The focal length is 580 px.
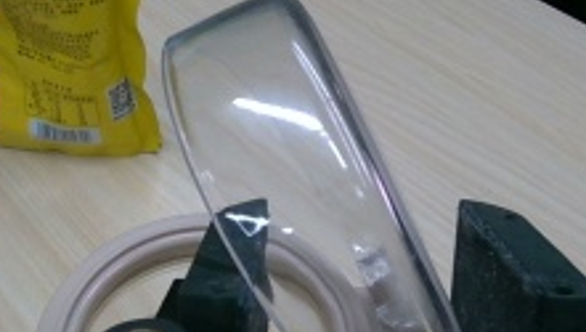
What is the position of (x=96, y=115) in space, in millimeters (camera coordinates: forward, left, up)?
(280, 93, 24)

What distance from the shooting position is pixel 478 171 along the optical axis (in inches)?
13.37

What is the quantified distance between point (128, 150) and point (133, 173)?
13mm

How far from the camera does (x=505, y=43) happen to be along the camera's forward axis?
18.06 inches

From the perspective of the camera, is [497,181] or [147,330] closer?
[147,330]

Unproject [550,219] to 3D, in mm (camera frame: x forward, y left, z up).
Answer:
(319, -145, -30)

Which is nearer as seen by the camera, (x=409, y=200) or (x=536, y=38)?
(x=409, y=200)

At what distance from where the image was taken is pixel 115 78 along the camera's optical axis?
0.270 m

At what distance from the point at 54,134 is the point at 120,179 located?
1.49 inches

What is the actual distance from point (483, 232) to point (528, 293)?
1.8 centimetres

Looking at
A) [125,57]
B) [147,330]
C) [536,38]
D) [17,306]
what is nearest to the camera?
[147,330]

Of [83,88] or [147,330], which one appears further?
[83,88]

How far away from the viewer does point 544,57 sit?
452mm

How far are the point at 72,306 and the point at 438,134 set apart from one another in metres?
0.271

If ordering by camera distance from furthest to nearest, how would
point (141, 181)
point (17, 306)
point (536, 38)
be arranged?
point (536, 38) > point (141, 181) > point (17, 306)

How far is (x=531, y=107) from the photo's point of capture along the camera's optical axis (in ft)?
1.306

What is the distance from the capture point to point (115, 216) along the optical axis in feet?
0.913

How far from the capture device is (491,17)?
0.488 meters

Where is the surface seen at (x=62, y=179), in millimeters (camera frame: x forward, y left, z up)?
(291, 115, -7)

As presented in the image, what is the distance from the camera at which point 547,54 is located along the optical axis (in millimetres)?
455

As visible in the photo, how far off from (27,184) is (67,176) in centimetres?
1.9

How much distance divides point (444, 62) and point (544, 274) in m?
0.366

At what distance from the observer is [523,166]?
350 millimetres
